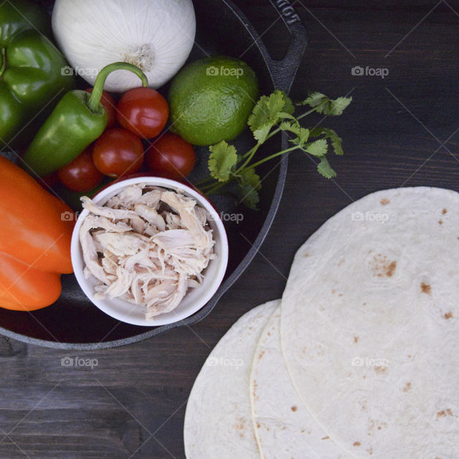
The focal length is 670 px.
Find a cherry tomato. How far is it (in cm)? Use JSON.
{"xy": [142, 112], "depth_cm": 40.9}
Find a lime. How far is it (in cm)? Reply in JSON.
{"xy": [212, 99], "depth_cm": 41.0}
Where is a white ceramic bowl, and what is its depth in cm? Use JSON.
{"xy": [191, 296], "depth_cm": 39.6}
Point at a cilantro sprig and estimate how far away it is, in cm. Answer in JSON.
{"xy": [263, 131], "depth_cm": 40.2}
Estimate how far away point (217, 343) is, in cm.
48.3
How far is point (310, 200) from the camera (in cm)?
48.9
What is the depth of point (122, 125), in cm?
42.2
